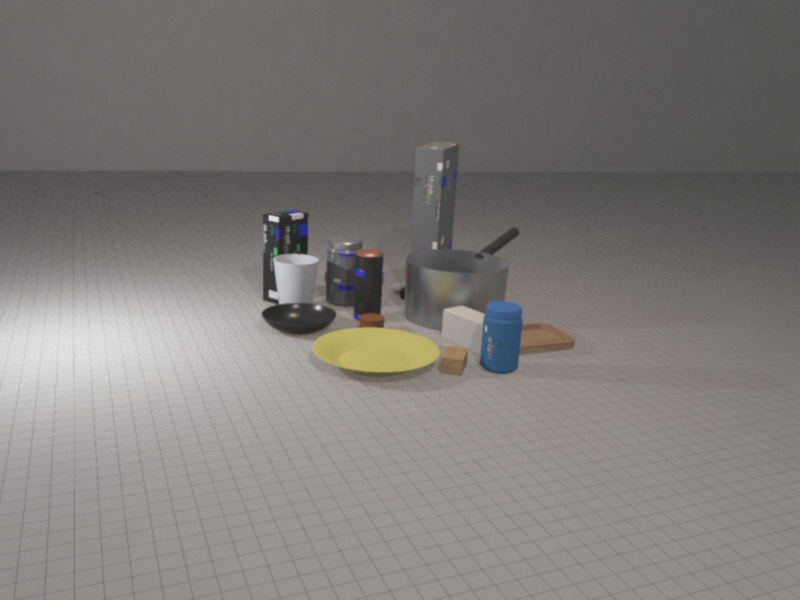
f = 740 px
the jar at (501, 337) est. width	0.2 feet
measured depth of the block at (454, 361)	3.8 feet
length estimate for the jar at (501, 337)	0.4 feet
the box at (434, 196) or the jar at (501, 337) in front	the jar
